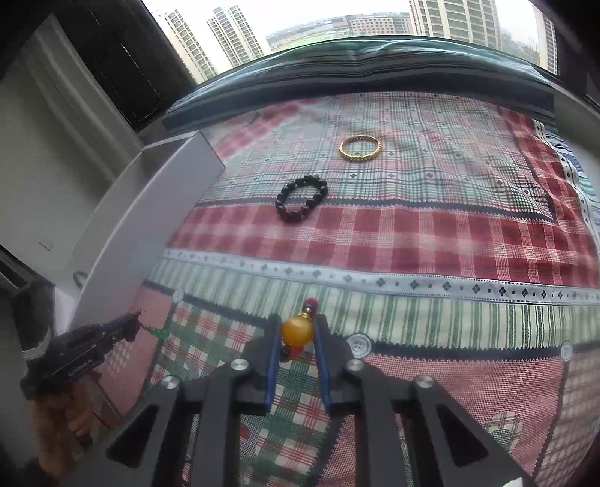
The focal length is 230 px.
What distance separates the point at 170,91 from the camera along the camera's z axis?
25.61 inches

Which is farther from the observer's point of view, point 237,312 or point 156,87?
point 156,87

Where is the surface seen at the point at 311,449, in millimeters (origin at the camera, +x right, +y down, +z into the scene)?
(14, 169, 152)

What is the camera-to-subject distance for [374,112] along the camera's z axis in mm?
358

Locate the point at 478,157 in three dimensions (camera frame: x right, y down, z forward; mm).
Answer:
(268, -148, 234)

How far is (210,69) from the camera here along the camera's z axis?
57.8 cm

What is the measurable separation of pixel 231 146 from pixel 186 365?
451 millimetres

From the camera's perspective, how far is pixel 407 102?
344 millimetres

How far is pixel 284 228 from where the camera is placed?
28.8 cm

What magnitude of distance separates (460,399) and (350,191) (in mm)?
266

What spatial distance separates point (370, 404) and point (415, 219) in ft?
0.738

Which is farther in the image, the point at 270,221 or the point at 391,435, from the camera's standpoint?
the point at 270,221

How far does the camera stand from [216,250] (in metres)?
0.311

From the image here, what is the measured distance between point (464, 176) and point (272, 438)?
37.7 centimetres

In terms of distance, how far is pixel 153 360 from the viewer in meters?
0.254

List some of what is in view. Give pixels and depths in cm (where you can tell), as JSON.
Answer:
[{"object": "green pendant", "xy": [159, 333], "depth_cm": 25.9}, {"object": "dark window ledge", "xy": [359, 71]}]

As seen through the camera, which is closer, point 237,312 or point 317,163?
point 237,312

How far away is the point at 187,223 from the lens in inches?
14.74
